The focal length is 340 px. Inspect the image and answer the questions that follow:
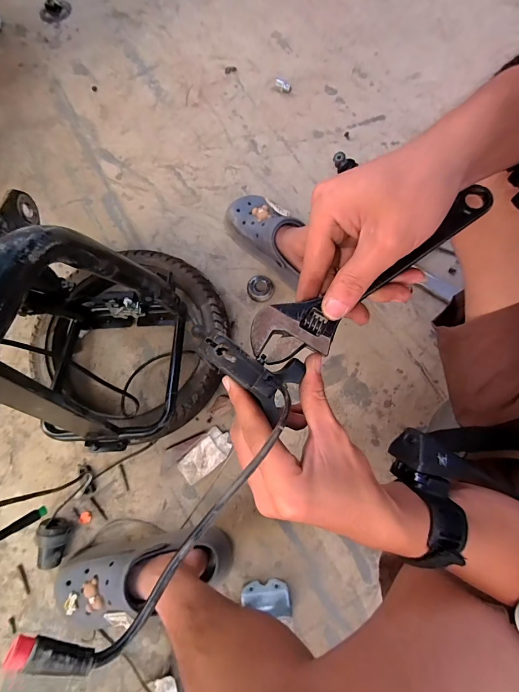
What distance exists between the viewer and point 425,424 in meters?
0.604

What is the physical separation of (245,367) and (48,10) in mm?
1307

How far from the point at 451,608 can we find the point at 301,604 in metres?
0.331

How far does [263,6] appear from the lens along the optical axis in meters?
0.930

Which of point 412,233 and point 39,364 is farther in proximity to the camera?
point 39,364

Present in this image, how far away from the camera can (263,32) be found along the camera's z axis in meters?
0.894

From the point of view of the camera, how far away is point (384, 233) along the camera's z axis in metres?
0.199

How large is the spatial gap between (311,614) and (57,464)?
0.507 metres

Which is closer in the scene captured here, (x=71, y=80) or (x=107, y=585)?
(x=107, y=585)

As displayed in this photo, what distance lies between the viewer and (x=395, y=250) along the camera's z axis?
202 millimetres

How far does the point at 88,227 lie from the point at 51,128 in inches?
12.34

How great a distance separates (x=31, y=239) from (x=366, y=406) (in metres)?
0.553

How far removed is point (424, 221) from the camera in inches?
7.85

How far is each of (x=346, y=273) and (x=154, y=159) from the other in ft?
2.430

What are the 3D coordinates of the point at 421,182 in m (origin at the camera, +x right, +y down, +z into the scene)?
(0.093, -0.093, 0.192)

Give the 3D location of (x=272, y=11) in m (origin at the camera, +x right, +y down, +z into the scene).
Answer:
(0.036, -0.921, 0.925)

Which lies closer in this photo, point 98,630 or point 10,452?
point 98,630

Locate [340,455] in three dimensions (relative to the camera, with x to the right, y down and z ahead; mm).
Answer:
(53, 72, 220)

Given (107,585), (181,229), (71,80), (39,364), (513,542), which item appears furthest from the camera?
(71,80)

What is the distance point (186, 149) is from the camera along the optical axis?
783 millimetres

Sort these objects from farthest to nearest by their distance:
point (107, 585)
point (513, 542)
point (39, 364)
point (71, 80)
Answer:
point (71, 80)
point (39, 364)
point (107, 585)
point (513, 542)

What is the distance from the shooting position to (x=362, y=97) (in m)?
0.823

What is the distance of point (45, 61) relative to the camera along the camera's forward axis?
87.8cm
